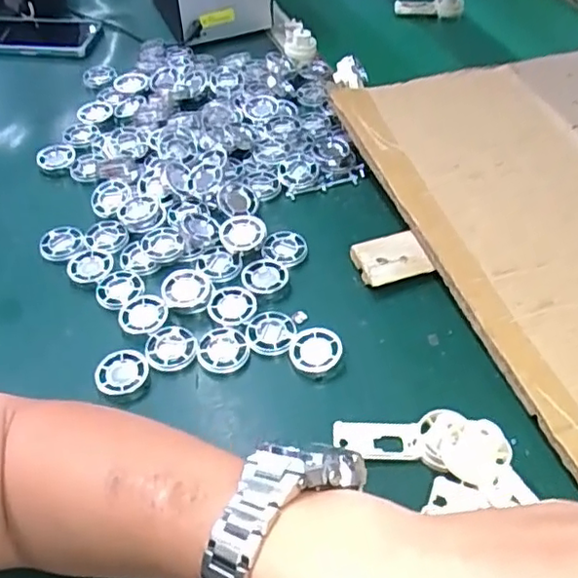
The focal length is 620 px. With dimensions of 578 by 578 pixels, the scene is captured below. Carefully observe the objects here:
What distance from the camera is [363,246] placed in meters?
0.533

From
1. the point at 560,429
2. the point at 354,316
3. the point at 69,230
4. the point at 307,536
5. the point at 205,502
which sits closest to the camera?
the point at 307,536

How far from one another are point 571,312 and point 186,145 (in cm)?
38.2

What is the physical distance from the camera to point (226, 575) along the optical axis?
0.214 m

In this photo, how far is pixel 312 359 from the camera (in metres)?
0.464

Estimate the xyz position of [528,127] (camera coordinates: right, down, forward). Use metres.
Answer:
(0.240, -0.162, 0.634)

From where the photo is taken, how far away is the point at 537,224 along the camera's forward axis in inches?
21.18

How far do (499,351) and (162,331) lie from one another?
25.3cm

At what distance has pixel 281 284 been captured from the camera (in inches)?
20.28

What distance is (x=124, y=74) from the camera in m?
0.719

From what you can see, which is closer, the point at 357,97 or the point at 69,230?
the point at 69,230

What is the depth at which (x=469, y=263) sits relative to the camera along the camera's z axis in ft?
1.667

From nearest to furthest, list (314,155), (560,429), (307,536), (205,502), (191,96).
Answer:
(307,536) → (205,502) → (560,429) → (314,155) → (191,96)

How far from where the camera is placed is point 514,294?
19.23 inches

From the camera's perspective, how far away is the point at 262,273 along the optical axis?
1.709 ft

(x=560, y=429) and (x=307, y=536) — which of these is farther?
(x=560, y=429)

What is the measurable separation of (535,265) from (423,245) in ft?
0.295

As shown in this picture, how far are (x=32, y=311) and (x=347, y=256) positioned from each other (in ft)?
0.898

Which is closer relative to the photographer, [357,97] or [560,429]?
[560,429]

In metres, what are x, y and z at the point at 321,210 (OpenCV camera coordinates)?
(0.030, -0.074, 0.585)

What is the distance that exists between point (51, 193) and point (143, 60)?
0.744 feet

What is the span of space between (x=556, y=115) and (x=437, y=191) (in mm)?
192

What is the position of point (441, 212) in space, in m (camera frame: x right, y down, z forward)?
(0.131, -0.066, 0.540)
